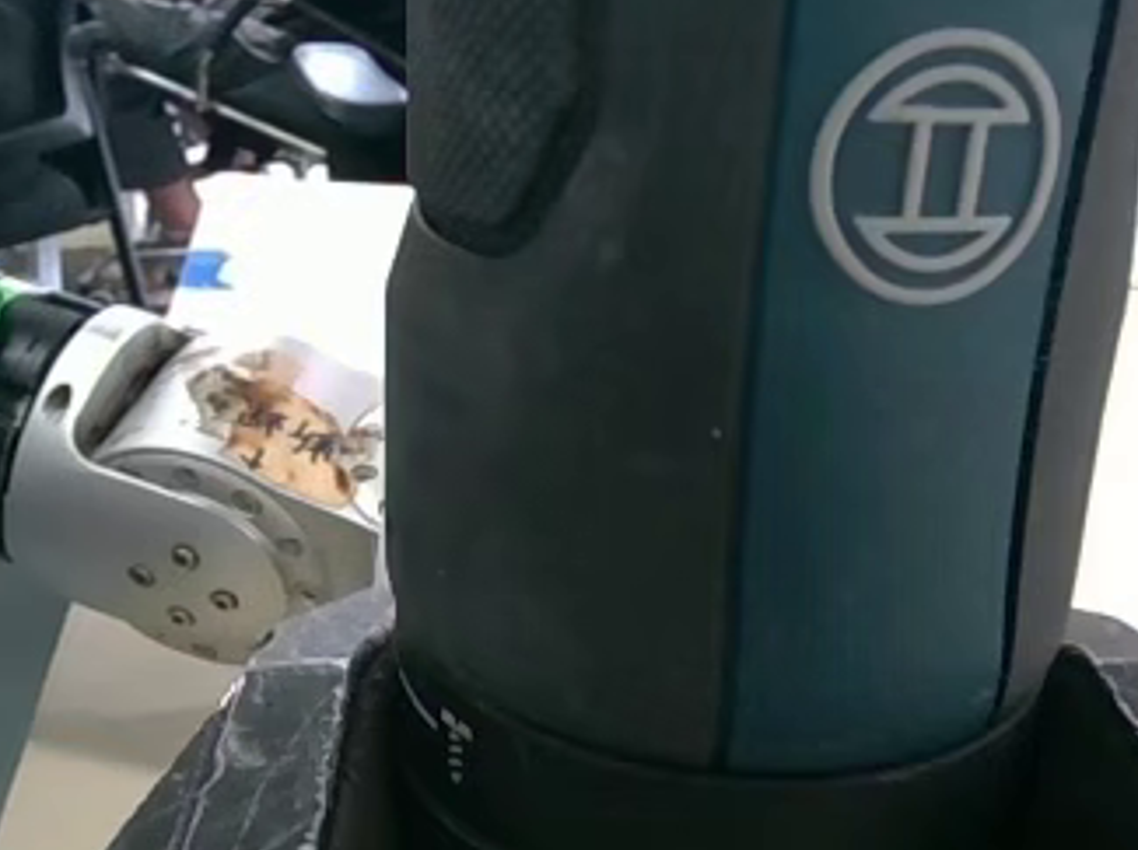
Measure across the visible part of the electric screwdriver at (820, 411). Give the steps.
Actual span ~ 3.5 cm
Opposite edges: (389, 393), (1099, 424)
Span in the image = sqrt((1099 - 389)**2 + (424 - 393)**2) = 711 px
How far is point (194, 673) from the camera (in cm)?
31.7
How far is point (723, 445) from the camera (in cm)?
6.1
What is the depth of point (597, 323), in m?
0.061
